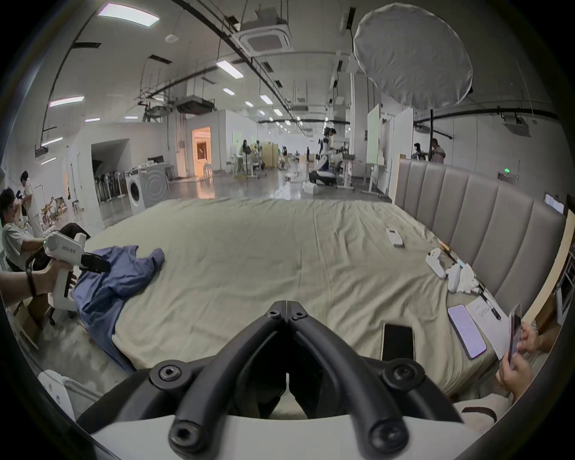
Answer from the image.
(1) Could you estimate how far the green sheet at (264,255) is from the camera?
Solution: 54 cm
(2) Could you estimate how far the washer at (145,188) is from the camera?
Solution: 204 cm
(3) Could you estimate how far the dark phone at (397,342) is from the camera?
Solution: 24 cm
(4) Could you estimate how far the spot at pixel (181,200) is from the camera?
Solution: 125 cm
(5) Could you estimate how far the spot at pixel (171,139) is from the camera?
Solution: 564 cm
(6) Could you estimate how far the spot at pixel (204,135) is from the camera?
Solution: 615 cm
